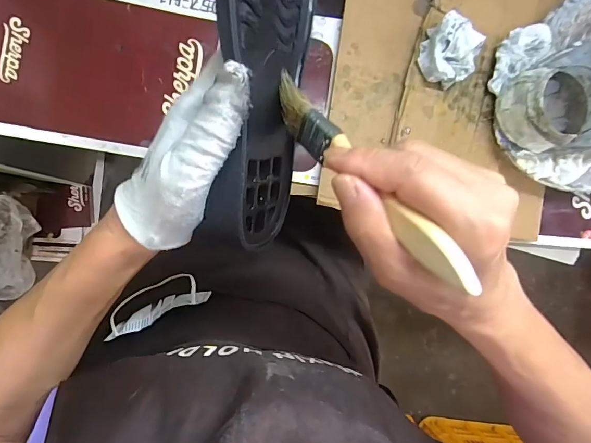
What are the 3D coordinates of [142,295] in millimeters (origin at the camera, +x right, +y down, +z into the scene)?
(-142, 69, 355)

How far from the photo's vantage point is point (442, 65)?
379 millimetres

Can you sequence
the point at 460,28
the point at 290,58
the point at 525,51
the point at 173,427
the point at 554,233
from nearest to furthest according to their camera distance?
the point at 173,427 < the point at 290,58 < the point at 460,28 < the point at 525,51 < the point at 554,233

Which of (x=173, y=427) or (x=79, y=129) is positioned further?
(x=79, y=129)

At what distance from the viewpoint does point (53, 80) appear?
0.362 metres

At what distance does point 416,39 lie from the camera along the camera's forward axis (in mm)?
403

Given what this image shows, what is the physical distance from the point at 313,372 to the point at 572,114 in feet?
1.245

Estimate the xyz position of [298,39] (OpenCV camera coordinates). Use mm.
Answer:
(2, -109, 232)

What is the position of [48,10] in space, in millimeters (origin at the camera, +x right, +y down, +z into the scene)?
(-235, -201, 359)

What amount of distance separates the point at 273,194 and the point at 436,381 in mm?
1193

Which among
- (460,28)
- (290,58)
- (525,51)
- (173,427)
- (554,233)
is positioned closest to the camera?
(173,427)

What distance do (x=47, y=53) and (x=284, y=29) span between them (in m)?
0.274

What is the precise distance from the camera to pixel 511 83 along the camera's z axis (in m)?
0.394

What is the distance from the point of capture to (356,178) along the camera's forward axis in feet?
0.582

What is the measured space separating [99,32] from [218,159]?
277 mm

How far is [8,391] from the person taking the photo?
0.797ft

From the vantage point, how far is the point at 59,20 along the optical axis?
36.0 centimetres

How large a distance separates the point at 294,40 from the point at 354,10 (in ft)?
0.669

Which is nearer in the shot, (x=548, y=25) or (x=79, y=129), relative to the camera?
(x=79, y=129)

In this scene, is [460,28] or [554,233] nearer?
[460,28]

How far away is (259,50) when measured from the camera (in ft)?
0.668

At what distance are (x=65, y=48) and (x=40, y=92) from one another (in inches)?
1.92

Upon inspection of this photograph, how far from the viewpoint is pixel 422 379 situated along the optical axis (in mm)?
1251
